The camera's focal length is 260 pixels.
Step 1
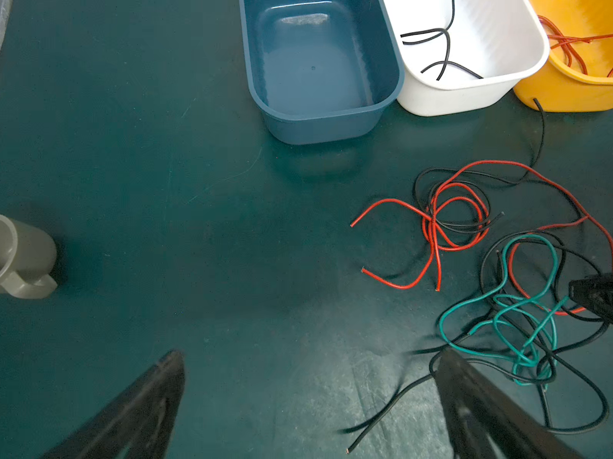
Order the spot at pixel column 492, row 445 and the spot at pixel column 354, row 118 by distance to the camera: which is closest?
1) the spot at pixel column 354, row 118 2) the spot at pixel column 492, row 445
2) the spot at pixel column 492, row 445
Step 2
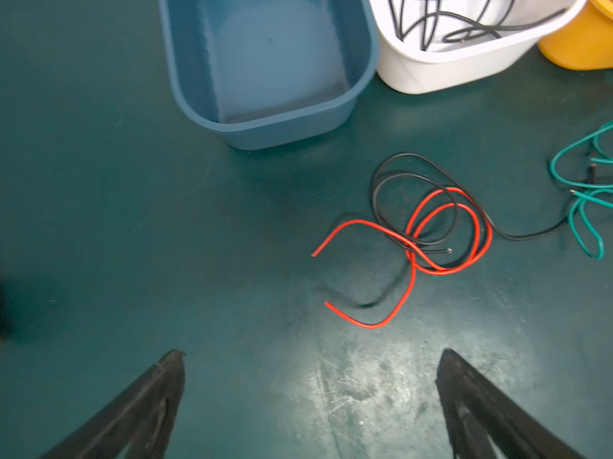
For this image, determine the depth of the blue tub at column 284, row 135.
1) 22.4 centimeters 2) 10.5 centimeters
1) 22.4 centimeters
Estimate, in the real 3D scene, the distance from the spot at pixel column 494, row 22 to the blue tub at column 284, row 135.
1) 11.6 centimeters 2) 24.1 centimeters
2) 24.1 centimeters
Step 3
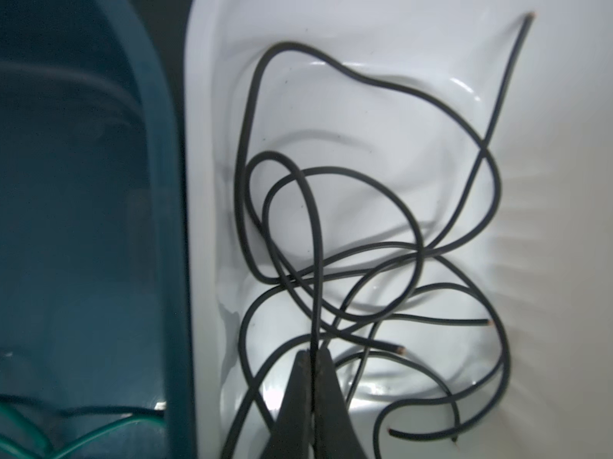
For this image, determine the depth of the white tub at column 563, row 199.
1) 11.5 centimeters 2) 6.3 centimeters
1) 11.5 centimeters
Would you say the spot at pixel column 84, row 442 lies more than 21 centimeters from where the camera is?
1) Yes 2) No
2) No
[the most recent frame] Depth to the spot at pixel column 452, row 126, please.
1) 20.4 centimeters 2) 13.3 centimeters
2) 13.3 centimeters
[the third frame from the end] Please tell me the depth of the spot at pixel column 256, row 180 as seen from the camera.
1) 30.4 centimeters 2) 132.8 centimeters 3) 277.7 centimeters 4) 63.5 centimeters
1) 30.4 centimeters
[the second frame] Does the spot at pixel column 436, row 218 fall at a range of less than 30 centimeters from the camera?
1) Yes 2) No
1) Yes
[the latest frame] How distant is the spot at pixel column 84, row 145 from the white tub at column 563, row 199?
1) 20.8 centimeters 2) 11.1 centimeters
1) 20.8 centimeters
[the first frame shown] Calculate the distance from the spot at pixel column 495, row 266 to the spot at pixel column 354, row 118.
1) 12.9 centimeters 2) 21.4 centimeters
2) 21.4 centimeters
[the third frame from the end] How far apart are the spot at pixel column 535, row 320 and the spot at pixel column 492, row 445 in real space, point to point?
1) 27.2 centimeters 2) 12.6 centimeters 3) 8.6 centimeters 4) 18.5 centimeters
1) 27.2 centimeters
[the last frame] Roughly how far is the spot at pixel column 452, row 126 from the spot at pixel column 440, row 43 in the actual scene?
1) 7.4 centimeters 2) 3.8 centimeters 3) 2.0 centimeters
2) 3.8 centimeters
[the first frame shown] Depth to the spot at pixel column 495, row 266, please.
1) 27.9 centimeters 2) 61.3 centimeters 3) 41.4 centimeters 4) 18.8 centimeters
1) 27.9 centimeters
